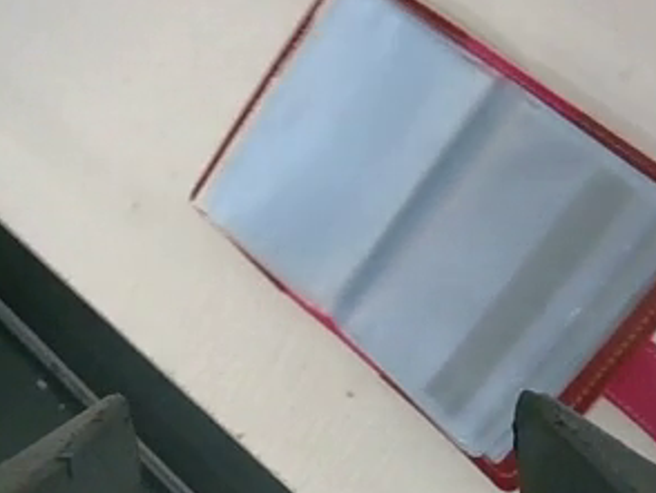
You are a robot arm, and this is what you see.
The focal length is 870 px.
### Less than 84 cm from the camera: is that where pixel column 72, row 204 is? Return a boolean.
true

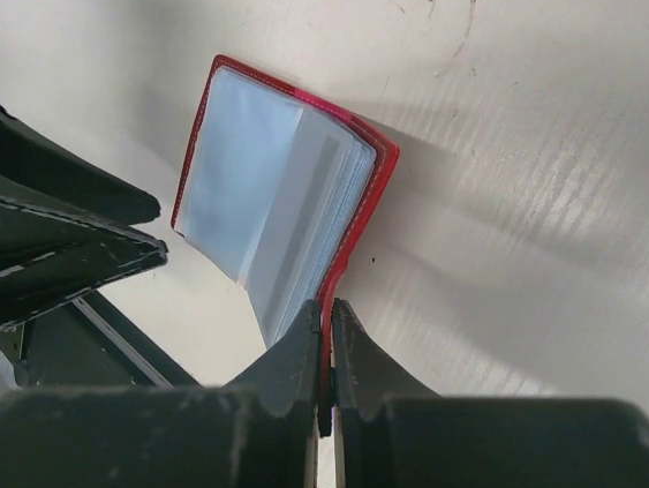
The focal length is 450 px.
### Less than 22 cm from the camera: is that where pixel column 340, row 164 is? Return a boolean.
true

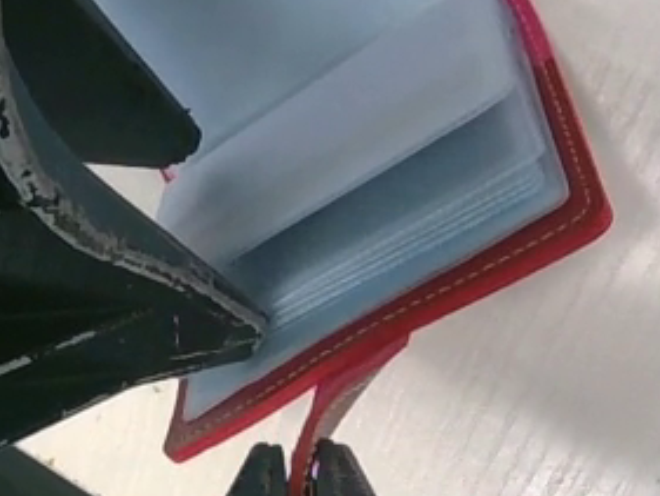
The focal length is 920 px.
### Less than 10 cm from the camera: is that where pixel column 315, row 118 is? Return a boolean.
false

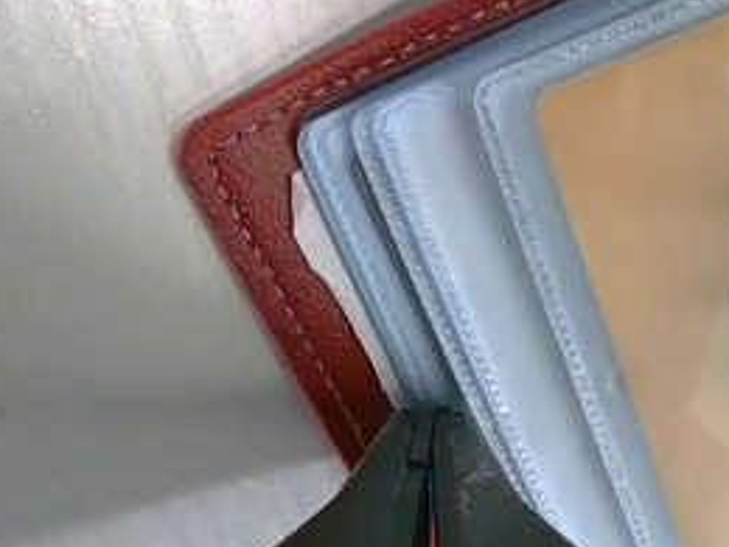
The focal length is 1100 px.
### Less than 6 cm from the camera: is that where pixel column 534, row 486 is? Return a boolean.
false

